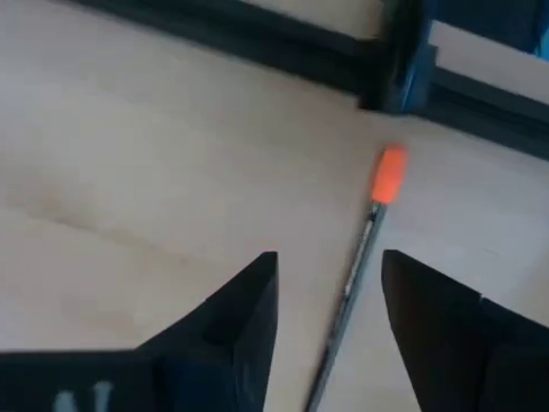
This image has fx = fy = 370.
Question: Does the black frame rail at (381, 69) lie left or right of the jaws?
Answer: right

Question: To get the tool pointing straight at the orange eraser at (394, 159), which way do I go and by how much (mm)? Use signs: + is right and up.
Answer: (32, 17)

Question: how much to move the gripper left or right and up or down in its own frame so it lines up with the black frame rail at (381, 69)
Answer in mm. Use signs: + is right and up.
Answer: (19, 55)

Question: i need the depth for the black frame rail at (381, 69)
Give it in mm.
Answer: 132

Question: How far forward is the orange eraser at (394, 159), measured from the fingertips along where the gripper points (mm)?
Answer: 64

